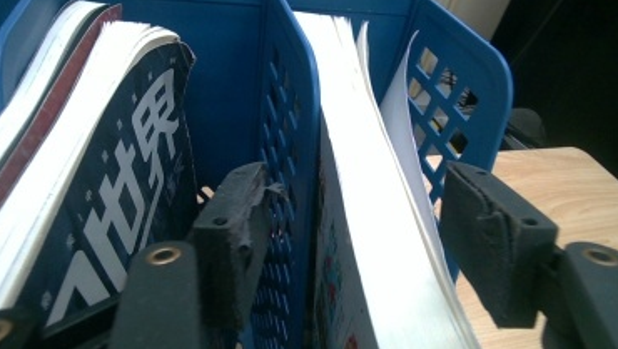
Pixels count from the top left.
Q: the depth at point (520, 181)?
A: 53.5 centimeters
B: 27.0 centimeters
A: A
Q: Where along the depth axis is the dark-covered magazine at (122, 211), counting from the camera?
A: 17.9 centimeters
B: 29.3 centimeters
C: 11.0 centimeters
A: C
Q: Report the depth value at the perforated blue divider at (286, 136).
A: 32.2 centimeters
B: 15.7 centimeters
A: B
